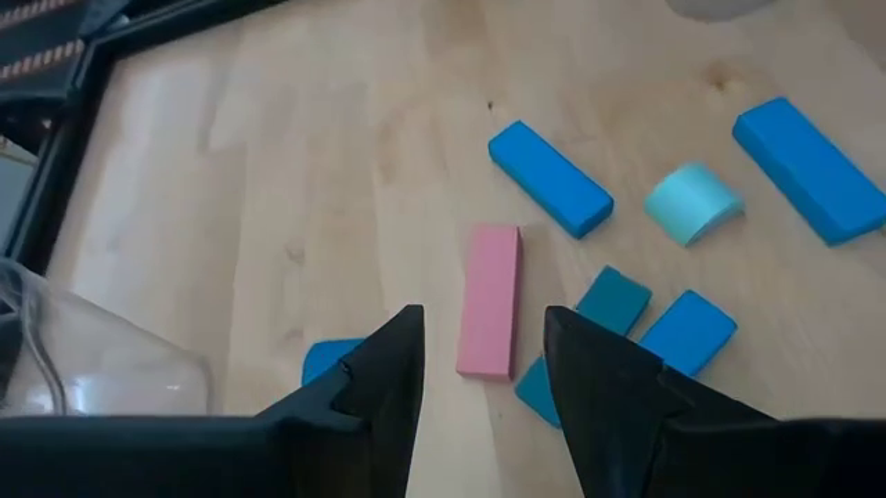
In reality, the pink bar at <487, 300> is three centimetres wide.
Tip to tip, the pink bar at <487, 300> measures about eight centimetres.
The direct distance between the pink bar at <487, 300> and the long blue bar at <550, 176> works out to seven centimetres.
